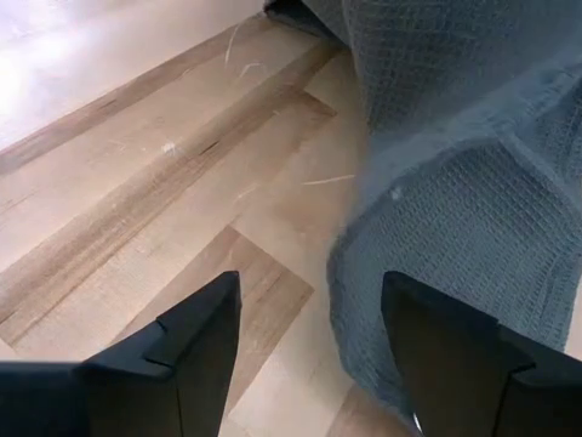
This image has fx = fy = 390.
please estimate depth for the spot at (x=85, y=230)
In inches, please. 5.5
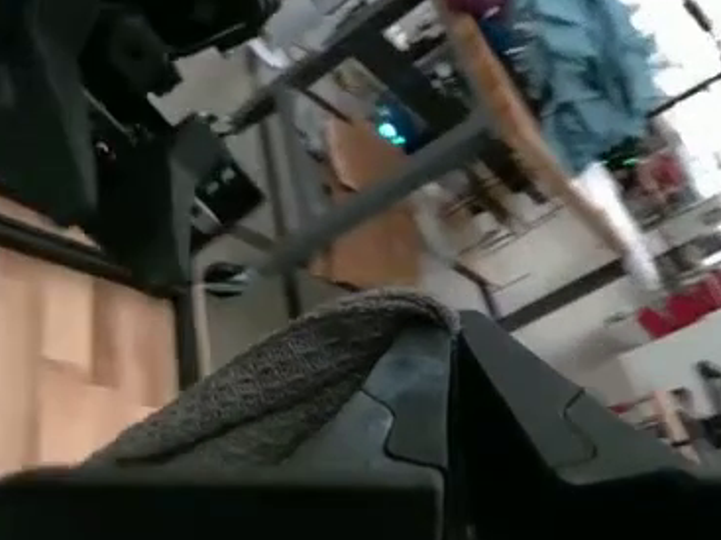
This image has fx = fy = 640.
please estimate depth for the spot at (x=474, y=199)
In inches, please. 103.2
